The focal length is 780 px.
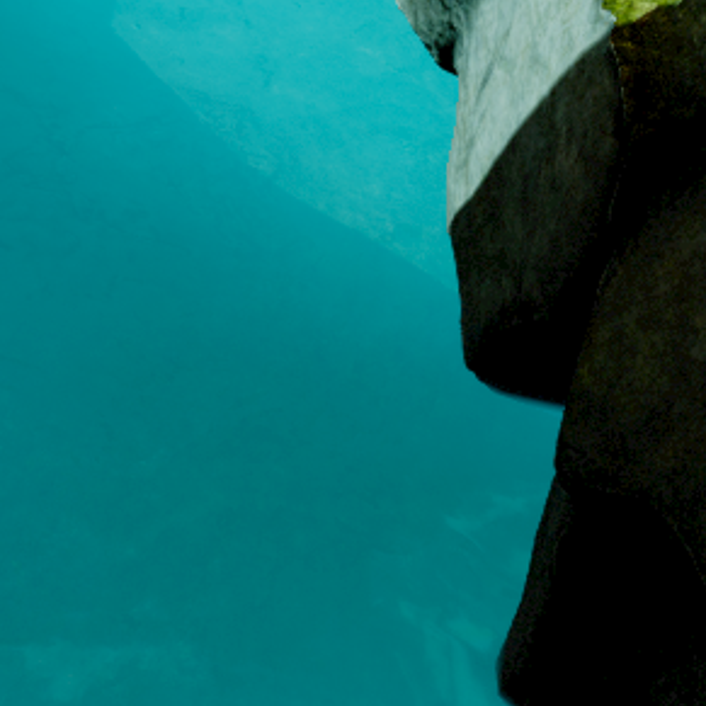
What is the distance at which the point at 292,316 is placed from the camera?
5.55 metres

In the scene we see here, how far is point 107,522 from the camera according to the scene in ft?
14.5

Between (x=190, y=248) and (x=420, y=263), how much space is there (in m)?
1.71

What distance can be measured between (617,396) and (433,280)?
3.65m

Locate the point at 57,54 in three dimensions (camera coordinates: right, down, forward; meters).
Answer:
(-2.42, -2.49, 6.97)

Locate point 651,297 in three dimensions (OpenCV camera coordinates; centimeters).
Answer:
(95, -17, 236)

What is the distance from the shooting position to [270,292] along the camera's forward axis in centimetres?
567

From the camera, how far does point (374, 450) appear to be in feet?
16.2

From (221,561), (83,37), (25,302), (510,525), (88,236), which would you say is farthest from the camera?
(83,37)

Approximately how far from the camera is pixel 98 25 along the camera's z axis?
24.4 ft

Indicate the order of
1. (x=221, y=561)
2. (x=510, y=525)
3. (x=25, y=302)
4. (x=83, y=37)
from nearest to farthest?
(x=221, y=561) < (x=510, y=525) < (x=25, y=302) < (x=83, y=37)

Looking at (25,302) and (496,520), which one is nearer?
(496,520)

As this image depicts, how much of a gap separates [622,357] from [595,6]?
4.25ft

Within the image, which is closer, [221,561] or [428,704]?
[428,704]

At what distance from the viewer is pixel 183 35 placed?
24.8 feet

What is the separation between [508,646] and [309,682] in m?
1.10

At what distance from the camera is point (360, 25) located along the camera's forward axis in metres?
8.19

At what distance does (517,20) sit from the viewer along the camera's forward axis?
356cm

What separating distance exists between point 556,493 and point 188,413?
8.38 feet

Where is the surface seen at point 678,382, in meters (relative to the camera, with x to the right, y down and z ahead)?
(0.96, 0.09, 2.18)

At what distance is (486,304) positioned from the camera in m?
3.98

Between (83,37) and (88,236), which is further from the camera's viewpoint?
(83,37)

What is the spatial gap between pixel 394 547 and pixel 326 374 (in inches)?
51.4
